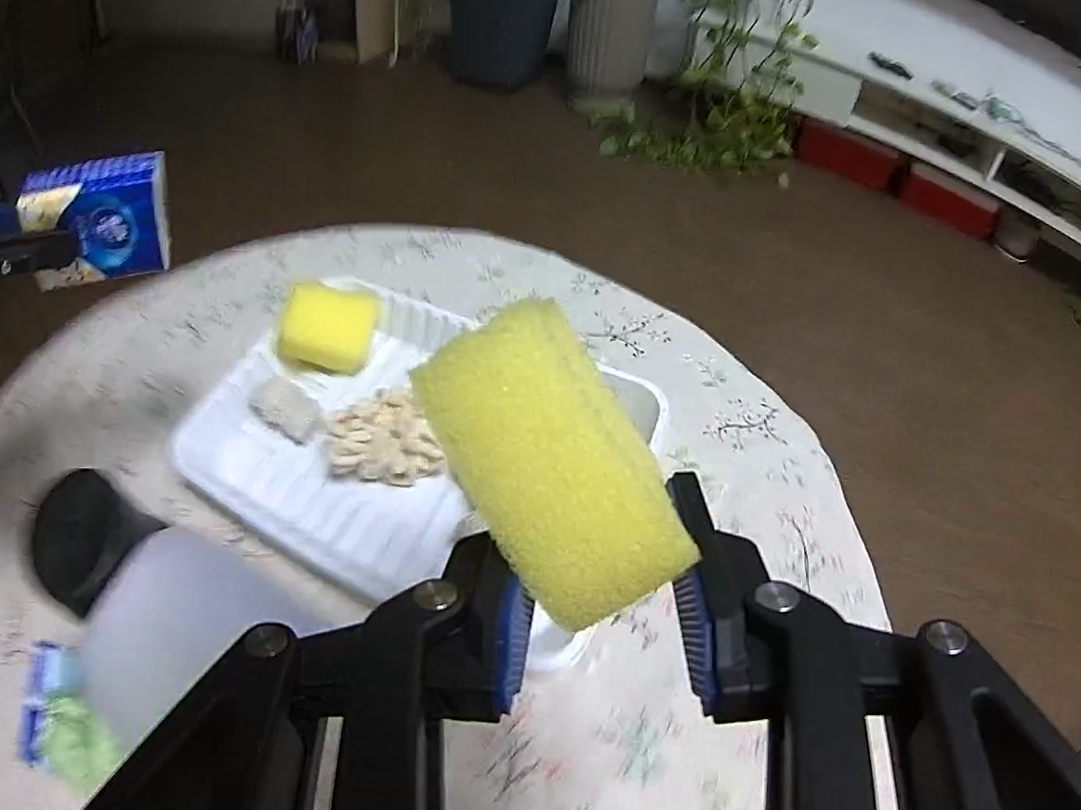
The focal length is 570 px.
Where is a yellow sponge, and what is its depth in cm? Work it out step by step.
Location: (547, 459)
Edge pixels: (468, 332), (641, 598)
Apparent span = √((641 - 468)² + (598 - 332)²) = 317 px
Actual span ≈ 5.1 cm
Distance from the camera = focal length · actual span / apparent span = 570 · 5.1 / 317 = 9.2 cm
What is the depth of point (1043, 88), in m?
1.325
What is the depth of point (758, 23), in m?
1.438
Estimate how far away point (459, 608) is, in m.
0.076
